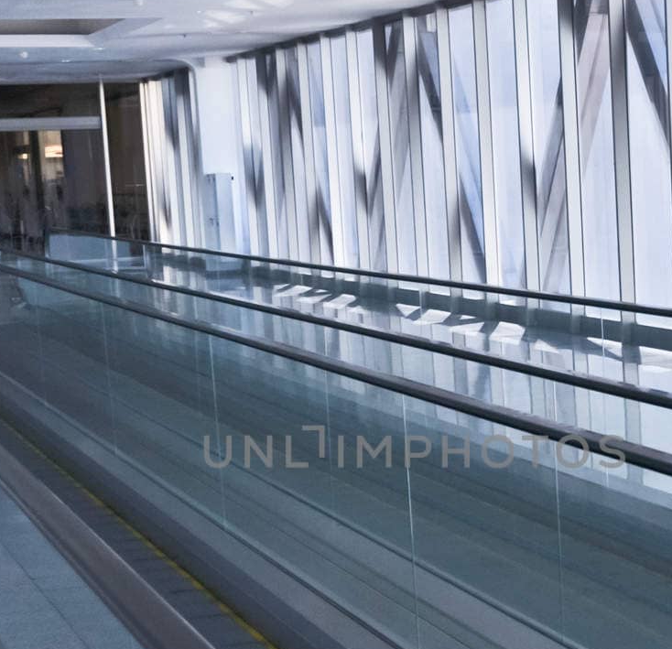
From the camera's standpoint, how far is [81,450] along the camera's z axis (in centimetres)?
1087

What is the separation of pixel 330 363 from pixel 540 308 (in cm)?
588

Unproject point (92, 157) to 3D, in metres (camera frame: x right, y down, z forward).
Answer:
(-4.95, -3.38, 33.50)

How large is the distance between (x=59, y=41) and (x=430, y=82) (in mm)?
6442

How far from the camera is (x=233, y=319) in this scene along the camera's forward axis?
11.6 m

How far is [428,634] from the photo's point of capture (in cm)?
614

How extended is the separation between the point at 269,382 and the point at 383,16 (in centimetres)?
1502

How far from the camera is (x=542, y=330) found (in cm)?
1218

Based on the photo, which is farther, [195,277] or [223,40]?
[223,40]

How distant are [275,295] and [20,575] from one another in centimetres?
1189

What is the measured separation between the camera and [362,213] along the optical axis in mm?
23904

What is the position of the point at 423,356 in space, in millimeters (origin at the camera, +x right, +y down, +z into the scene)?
(540, 198, 9921)

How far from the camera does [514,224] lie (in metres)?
19.6

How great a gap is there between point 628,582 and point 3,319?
9.53 metres

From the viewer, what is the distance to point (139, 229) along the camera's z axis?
33310 mm

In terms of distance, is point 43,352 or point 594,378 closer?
point 594,378

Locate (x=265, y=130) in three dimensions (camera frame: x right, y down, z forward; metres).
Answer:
(-1.19, -3.27, 27.67)

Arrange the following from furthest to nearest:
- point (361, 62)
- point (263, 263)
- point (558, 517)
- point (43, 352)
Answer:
point (361, 62) → point (263, 263) → point (43, 352) → point (558, 517)

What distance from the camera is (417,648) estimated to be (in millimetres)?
6234

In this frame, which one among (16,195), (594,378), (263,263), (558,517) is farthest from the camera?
(16,195)

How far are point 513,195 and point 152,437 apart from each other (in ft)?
35.1

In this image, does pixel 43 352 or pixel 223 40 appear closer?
pixel 43 352

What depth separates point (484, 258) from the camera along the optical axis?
66.6 ft
